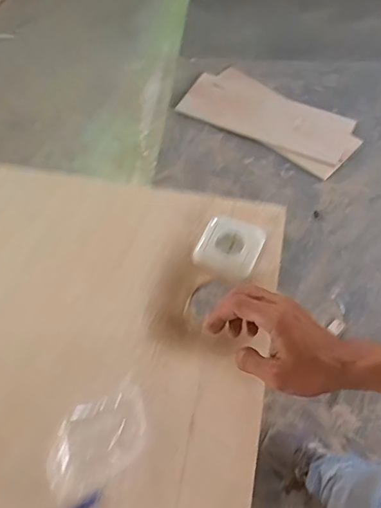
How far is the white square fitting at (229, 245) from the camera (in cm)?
66.1
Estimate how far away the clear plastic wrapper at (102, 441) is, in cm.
49.8
